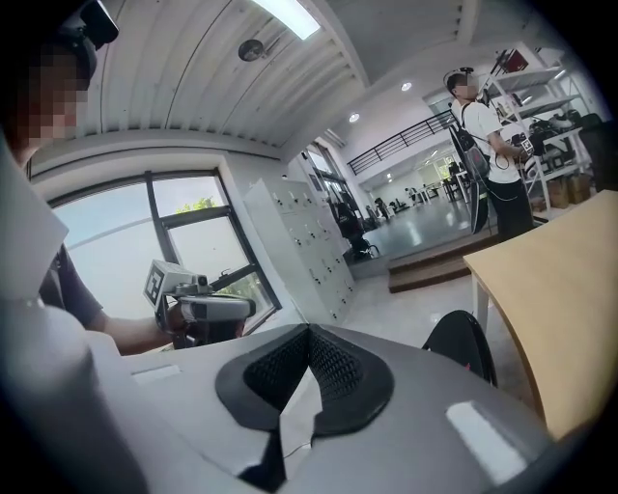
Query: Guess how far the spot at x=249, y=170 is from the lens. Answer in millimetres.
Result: The spot at x=249, y=170 sits about 1984 millimetres away.
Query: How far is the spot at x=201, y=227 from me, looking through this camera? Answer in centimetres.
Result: 154.5 centimetres or so.
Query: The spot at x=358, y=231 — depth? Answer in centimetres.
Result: It's about 250.6 centimetres away.
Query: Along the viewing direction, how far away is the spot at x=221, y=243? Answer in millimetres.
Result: Estimated at 1675 millimetres.
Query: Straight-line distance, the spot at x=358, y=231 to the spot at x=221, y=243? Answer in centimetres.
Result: 215.7 centimetres or so.
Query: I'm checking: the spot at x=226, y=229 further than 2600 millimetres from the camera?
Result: Nope
